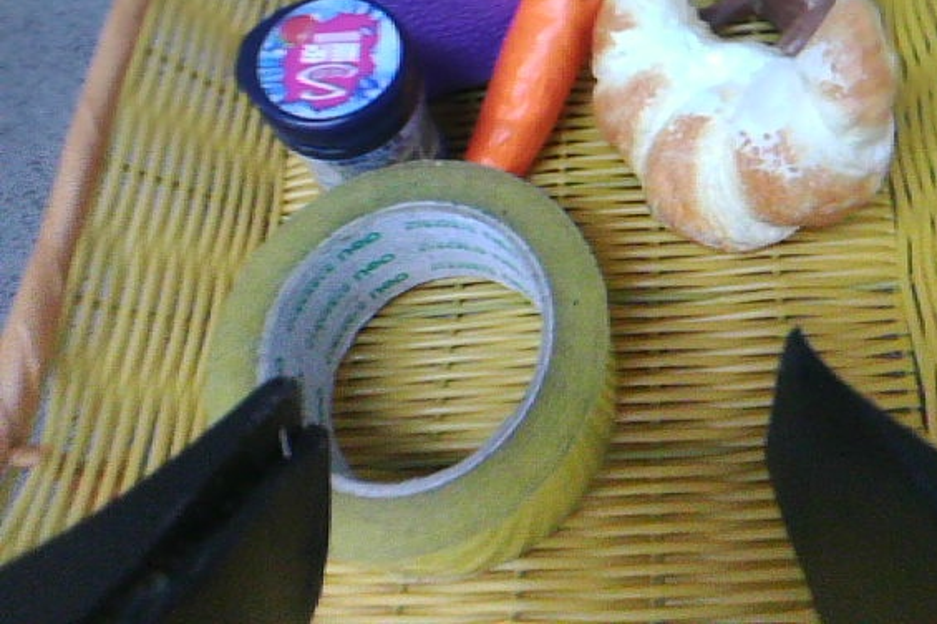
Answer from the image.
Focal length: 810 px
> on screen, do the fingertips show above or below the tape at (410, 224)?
Below.
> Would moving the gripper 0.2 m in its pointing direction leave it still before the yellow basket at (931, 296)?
No.
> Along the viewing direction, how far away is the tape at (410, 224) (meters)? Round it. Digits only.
0.25
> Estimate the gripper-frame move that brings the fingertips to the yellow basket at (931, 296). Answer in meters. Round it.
right by 0.12, down by 0.04, forward by 0.12
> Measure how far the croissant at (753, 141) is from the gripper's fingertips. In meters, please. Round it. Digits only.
0.14
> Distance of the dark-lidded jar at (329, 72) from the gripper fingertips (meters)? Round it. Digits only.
0.15
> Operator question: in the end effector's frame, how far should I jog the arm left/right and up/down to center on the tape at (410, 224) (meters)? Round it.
left by 0.04, down by 0.02
